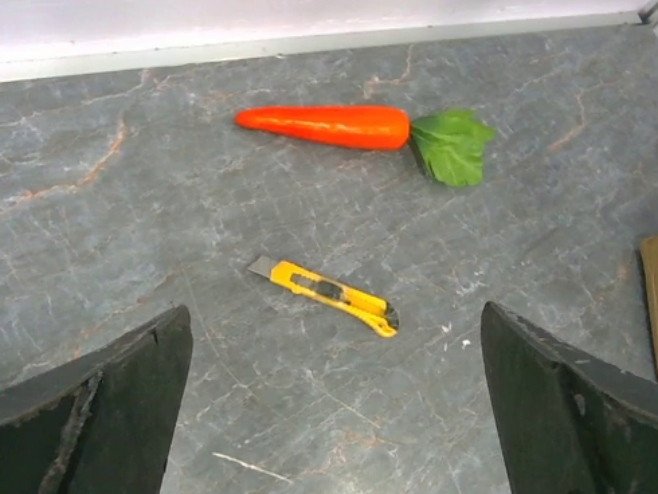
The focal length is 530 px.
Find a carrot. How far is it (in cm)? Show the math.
Pixel: (351, 126)
Edges: (249, 128), (408, 128)
Size in the image = 408 - 249 = 159 px
Physical size: about 16.0 cm
Distance = focal length * physical size / size in the image = 530 * 16.0 / 159 = 53.3 cm
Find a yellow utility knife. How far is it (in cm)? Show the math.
Pixel: (368, 308)
Edges: (260, 257), (398, 325)
Size in the image = sqrt((398 - 260)^2 + (325 - 257)^2) = 154 px
Physical size: about 14.4 cm
Distance = focal length * physical size / size in the image = 530 * 14.4 / 154 = 49.6 cm
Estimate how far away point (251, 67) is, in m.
0.553
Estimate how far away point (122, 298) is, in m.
0.441
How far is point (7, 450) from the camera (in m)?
0.068
